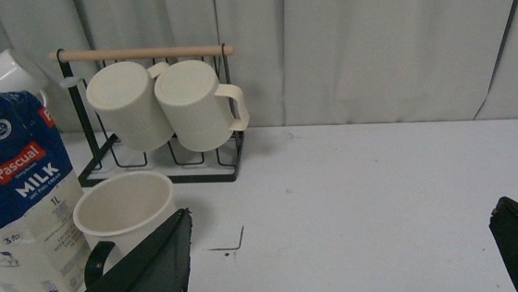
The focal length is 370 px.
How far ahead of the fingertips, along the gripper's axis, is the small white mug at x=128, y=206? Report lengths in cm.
approx. 23.5 centimetres

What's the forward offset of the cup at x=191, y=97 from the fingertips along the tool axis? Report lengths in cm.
approx. 31.1 centimetres

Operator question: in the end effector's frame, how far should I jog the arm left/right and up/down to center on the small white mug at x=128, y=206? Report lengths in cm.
19.7 centimetres left, 21.2 centimetres down

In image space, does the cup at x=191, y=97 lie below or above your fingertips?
above

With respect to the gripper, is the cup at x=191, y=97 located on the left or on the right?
left

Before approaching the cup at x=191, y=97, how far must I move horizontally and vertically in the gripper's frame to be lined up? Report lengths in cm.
13.0 centimetres left, 11.4 centimetres down

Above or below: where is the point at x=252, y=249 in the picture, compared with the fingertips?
below

